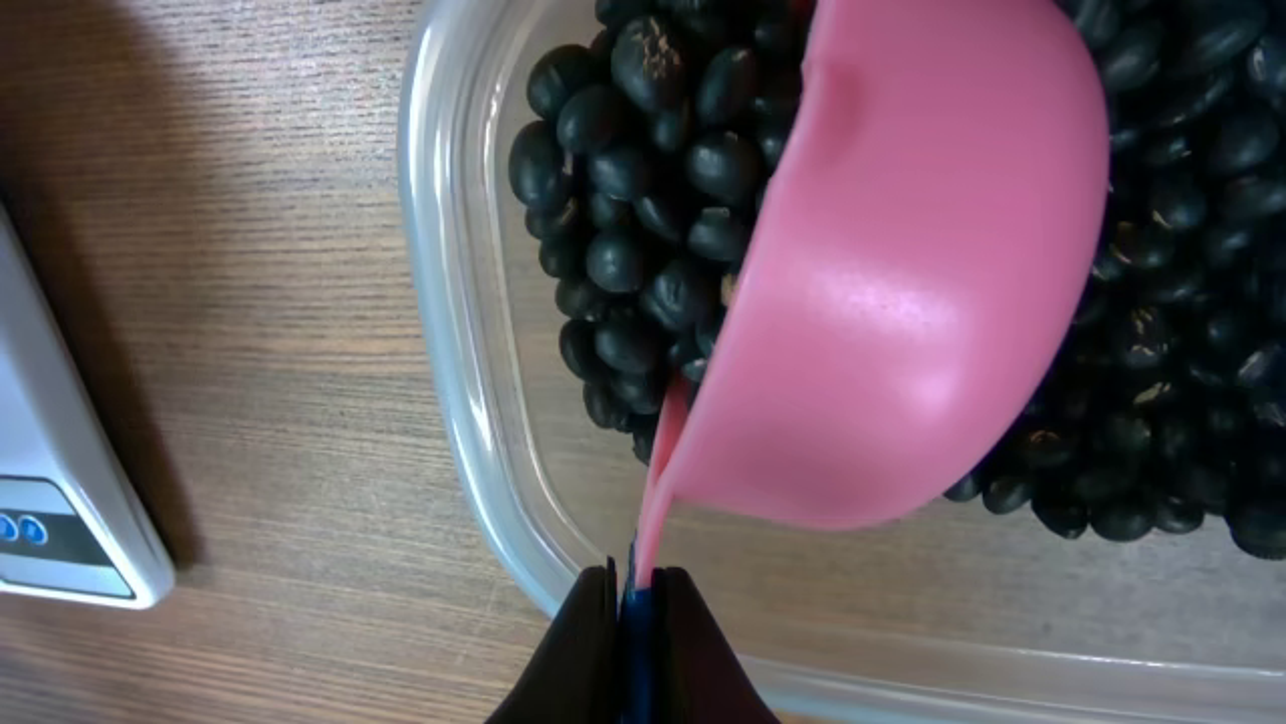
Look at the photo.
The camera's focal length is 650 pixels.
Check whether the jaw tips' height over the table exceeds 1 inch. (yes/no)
Yes.
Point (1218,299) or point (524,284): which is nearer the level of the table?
Of point (1218,299) and point (524,284), point (524,284) is lower.
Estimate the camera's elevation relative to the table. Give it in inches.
The camera is 6 inches above the table.
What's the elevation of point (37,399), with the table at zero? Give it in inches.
Relative to the table, the height of point (37,399) is 1 inch.
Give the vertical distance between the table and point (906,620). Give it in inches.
Point (906,620) is 0 inches above the table.
